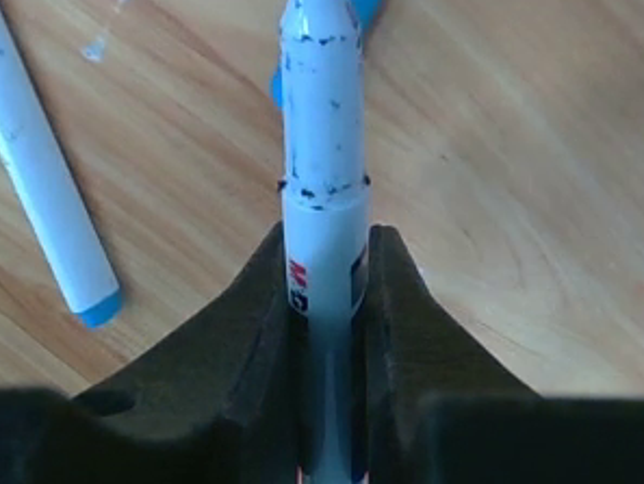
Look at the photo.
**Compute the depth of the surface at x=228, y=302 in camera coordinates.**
108 mm or so.

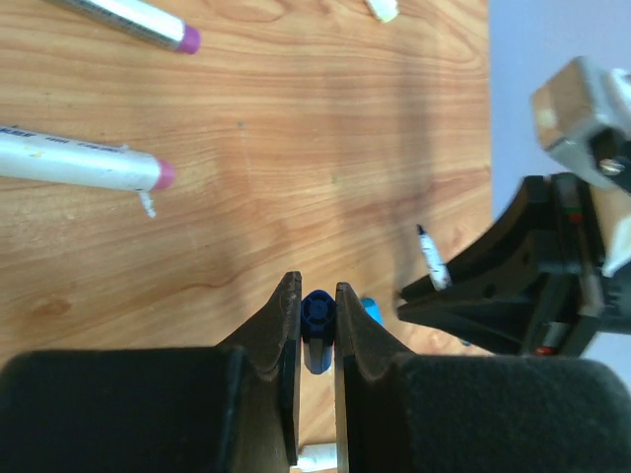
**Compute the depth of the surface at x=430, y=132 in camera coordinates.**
298 mm or so.

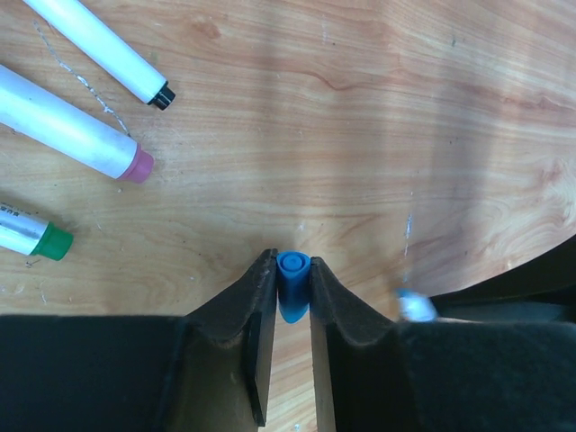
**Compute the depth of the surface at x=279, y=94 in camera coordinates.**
139 mm or so.

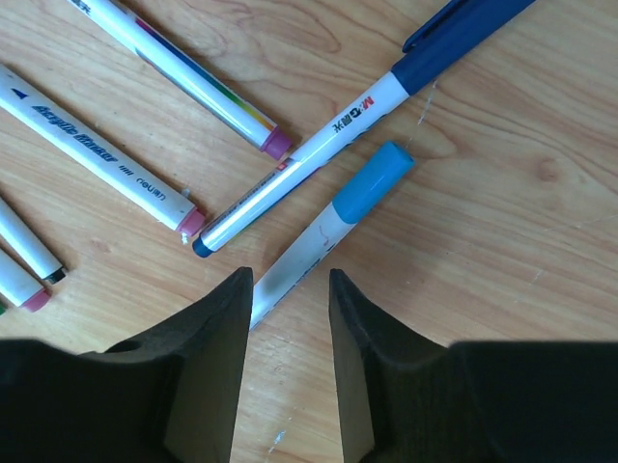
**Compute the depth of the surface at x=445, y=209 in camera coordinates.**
138 mm or so.

